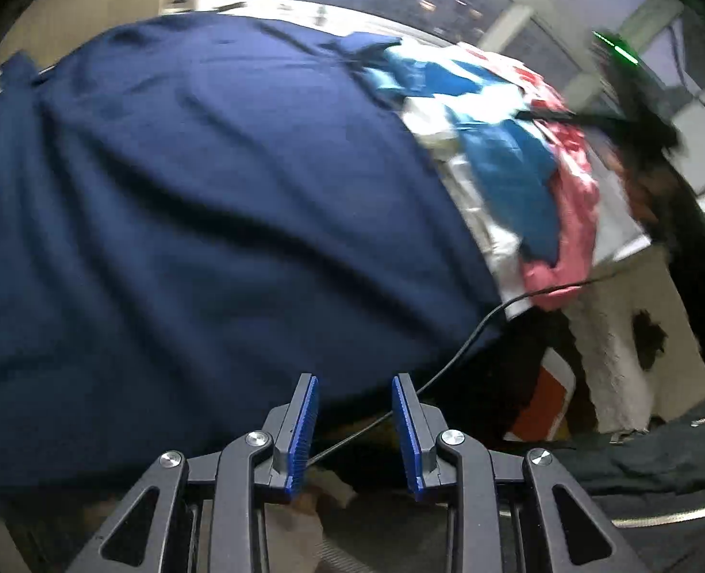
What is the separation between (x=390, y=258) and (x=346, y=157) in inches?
3.99

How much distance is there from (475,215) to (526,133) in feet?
0.411

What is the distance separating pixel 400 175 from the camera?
25.6cm

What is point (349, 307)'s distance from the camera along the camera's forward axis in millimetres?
194

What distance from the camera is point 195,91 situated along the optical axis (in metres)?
0.218

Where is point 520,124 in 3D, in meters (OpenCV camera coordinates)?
(0.190, -0.189, 0.261)

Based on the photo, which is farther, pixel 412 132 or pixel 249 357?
pixel 412 132

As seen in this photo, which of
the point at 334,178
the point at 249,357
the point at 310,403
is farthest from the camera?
the point at 334,178

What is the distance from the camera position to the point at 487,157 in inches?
10.46

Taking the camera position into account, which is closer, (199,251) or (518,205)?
(199,251)

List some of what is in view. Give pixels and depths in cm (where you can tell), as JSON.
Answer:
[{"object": "thin black cable", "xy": [462, 348]}, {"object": "navy blue shirt", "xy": [208, 209], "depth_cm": 17.6}]

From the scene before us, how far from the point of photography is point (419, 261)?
0.746 feet

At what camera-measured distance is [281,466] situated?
6.7 centimetres

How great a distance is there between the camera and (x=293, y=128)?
235mm

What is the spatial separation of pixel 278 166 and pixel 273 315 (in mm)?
118

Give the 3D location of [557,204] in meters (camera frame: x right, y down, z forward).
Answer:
(0.230, -0.096, 0.267)

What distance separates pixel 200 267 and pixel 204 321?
33mm

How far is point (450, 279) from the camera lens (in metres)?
0.233
